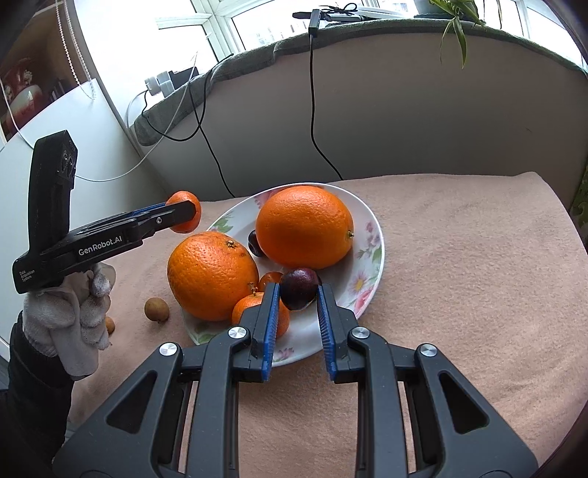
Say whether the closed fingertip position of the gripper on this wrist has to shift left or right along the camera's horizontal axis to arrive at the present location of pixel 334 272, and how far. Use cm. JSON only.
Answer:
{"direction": "right", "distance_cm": 2.9}

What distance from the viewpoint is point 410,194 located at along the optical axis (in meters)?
0.214

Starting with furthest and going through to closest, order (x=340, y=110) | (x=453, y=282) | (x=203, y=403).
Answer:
(x=340, y=110) > (x=453, y=282) > (x=203, y=403)

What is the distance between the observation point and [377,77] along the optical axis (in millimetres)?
264

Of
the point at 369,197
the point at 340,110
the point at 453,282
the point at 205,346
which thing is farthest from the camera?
the point at 340,110

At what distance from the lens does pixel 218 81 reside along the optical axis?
0.312 metres

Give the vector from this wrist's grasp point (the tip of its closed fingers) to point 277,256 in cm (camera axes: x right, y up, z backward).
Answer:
(-1.4, 1.9, -3.6)

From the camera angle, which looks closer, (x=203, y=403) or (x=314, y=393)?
(x=203, y=403)

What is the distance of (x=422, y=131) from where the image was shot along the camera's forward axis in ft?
0.998

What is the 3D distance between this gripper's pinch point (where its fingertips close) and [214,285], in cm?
5.4

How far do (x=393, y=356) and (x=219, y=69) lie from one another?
43.2 centimetres

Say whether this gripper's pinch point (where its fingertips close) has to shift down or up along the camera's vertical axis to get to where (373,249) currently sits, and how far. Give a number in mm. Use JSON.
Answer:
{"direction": "up", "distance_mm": 25}

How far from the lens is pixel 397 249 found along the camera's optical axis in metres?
0.178

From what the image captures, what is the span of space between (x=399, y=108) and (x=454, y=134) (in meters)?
0.109

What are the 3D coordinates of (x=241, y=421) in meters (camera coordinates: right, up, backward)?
(-0.038, -0.132, -0.113)

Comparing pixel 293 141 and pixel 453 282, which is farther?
pixel 293 141

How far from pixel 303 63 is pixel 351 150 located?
17.0cm

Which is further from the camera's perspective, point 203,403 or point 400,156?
point 400,156

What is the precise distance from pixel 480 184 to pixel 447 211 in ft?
0.228

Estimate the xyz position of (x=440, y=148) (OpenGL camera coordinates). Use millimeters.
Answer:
(251, 145, -314)

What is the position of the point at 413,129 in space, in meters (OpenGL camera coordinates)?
(0.194, 0.168, -0.306)

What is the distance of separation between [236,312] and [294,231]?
0.213ft

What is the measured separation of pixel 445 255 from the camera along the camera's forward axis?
15.5 cm

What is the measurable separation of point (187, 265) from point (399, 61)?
1.209 ft

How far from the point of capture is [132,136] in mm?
452

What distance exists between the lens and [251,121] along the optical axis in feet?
1.204

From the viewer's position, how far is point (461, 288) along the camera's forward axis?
0.433 ft
